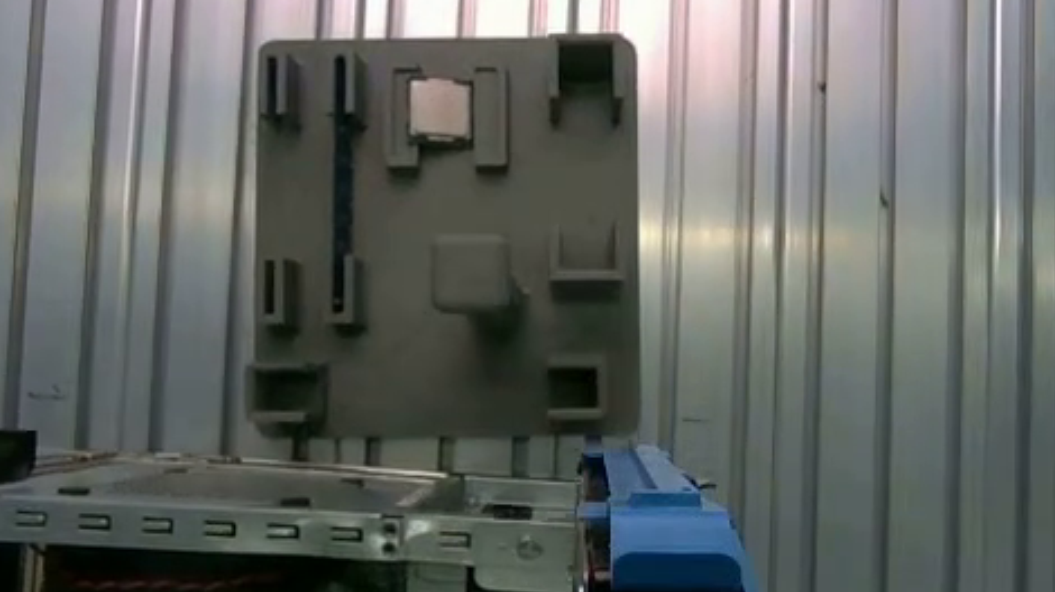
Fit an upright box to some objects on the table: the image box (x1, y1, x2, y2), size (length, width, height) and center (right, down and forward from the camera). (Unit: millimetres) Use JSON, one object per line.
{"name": "gray plastic fixture board", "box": [249, 36, 640, 437], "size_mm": [215, 205, 147], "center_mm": [-46, -41, 428]}

